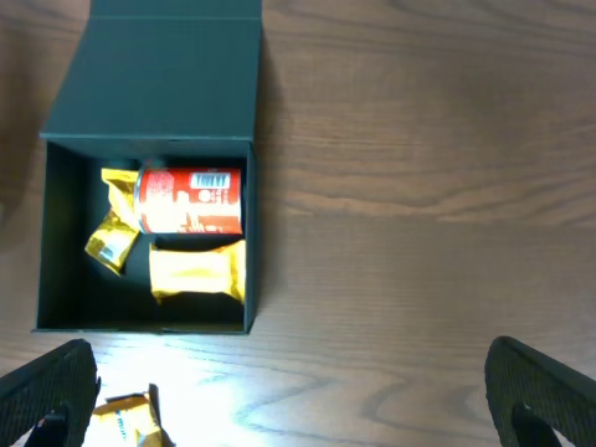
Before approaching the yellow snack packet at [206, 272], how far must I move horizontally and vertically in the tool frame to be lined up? Move 8.1 cm to the left and 14.6 cm down.
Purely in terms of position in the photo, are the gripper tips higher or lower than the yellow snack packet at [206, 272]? In the photo, the gripper tips appear lower than the yellow snack packet at [206, 272].
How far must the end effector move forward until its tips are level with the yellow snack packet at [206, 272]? Around 27.9 cm to go.
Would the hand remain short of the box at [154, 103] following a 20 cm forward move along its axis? Yes
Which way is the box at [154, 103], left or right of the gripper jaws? Left, judging by the image.
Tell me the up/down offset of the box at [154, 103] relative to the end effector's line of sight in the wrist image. Around 1.3 cm up, I think.
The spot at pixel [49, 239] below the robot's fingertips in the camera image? No.
